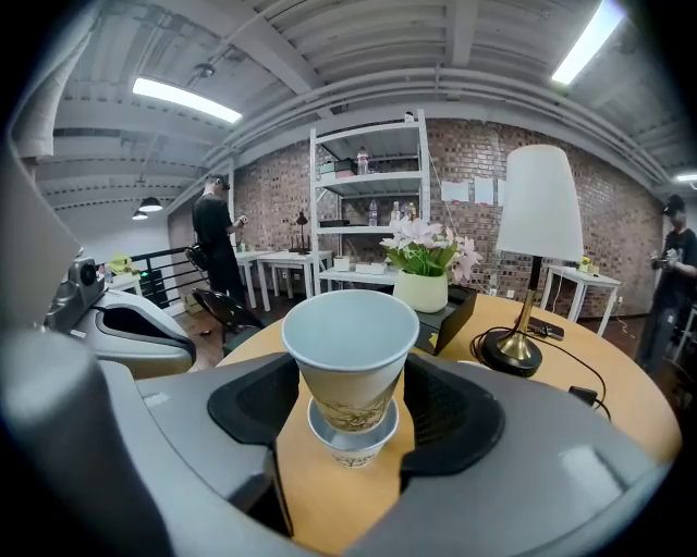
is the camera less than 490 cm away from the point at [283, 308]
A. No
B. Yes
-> B.
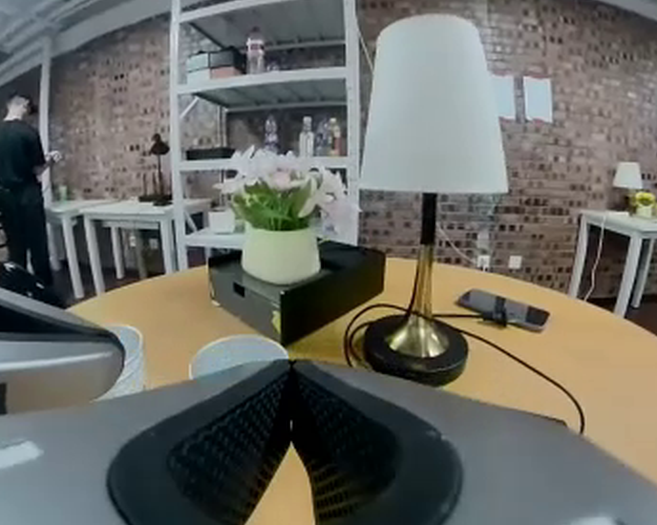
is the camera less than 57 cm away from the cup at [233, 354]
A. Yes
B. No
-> A.
